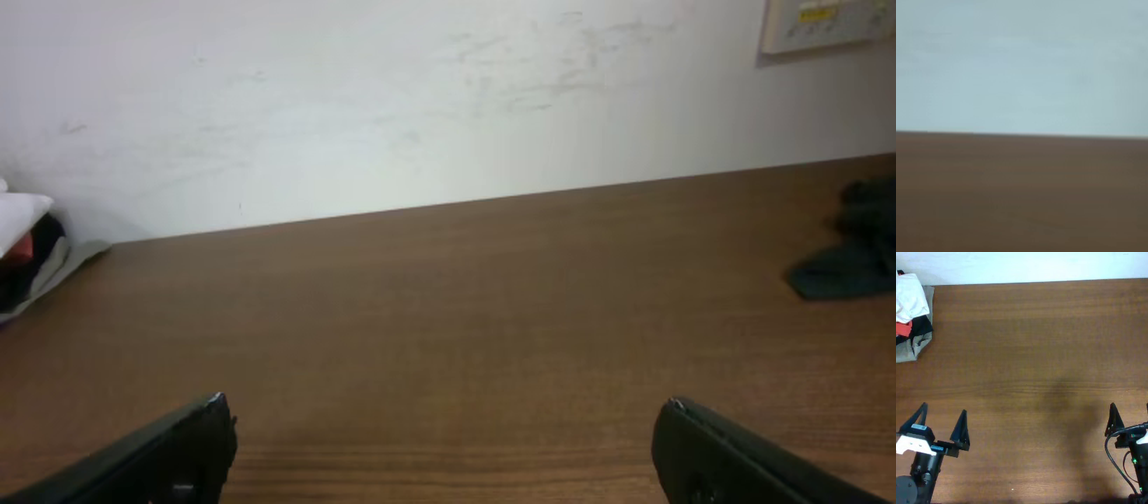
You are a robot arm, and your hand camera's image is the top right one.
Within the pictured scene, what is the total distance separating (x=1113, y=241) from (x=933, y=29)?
1.119ft

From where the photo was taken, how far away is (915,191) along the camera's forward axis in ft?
1.711

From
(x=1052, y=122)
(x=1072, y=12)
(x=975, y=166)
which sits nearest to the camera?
(x=975, y=166)

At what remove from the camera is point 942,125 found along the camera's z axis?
2.202 ft

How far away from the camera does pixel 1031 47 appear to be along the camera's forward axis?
0.670 m

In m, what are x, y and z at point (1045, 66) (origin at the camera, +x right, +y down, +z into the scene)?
(0.033, -0.089, 0.693)

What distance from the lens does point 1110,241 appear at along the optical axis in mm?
522

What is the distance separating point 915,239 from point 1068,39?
37.8 cm

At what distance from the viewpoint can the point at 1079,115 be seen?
2.476 feet

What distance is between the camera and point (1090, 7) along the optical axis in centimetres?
67.7

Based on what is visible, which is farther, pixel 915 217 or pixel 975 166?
pixel 975 166

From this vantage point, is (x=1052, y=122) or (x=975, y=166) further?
(x=1052, y=122)

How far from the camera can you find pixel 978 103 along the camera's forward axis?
678 mm

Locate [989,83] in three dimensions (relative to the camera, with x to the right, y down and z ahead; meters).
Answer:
(-0.048, -0.062, 0.670)

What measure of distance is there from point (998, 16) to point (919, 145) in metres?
0.206

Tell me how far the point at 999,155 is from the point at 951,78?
0.127 m

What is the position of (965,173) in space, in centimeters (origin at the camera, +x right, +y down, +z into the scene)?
(-7.2, 5.9, 58.3)

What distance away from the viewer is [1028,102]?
0.708 m

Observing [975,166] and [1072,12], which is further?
[1072,12]

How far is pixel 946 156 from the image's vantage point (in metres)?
0.612

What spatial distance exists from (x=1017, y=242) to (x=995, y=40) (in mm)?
290

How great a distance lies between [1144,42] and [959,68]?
0.974 feet

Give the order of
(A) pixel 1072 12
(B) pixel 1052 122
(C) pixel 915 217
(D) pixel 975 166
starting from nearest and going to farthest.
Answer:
(C) pixel 915 217
(D) pixel 975 166
(A) pixel 1072 12
(B) pixel 1052 122
